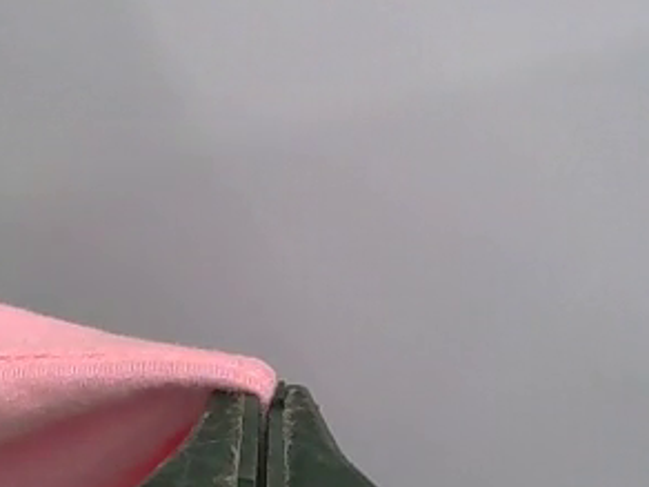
Checking: how far is the surface at (516,436) from my camera right now (cm)?
72.0 cm
For the log: distance between the surface at (158,187) and the surface at (645,194) (cm)?
38.3 cm
Range to the surface at (205,141) (cm)?
71.0 cm
Estimate the camera's range to the surface at (645,194). I need it in cm.
62.5 cm
Give me the depth of the surface at (238,25). I need it in cm.
67.0 cm
what is distance of the surface at (583,412) to the camera
I need it in cm.
69.5 cm
